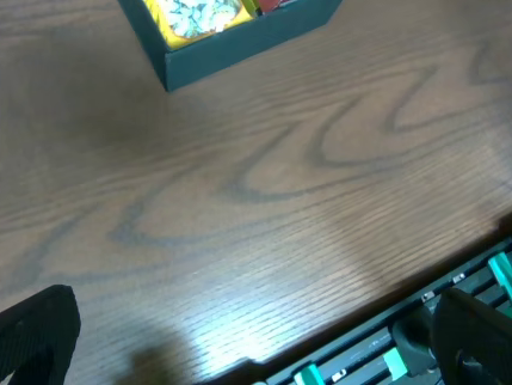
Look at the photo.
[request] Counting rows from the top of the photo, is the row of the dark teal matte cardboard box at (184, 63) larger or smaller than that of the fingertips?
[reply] The row number is smaller for the dark teal matte cardboard box at (184, 63).
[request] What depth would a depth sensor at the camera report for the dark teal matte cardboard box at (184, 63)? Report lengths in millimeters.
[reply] The dark teal matte cardboard box sits about 359 mm away.
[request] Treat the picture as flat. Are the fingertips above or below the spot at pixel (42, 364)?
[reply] The fingertips appear above the spot at pixel (42, 364) in the picture.
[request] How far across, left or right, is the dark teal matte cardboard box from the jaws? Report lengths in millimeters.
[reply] My estimate is 63 mm left.
